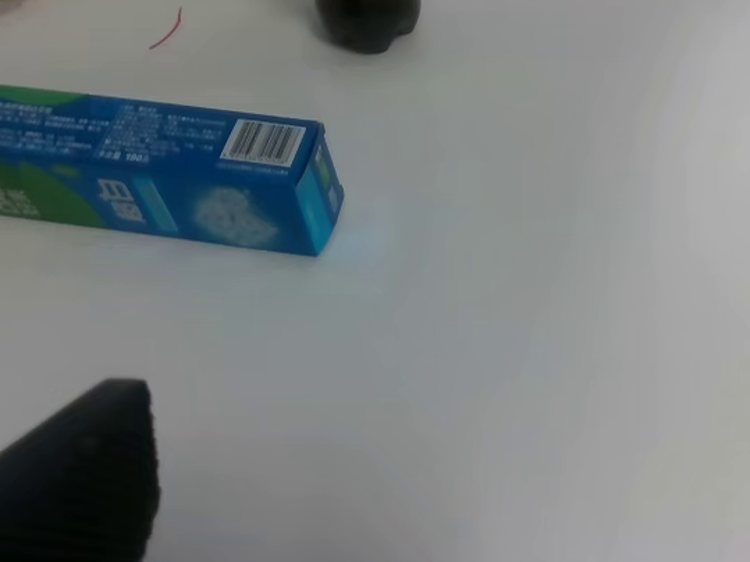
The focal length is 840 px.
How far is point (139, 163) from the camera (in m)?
0.396
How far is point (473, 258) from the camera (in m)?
0.421
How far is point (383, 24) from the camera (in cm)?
49.6
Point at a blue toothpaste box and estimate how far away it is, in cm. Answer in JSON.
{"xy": [155, 173], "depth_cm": 39.6}
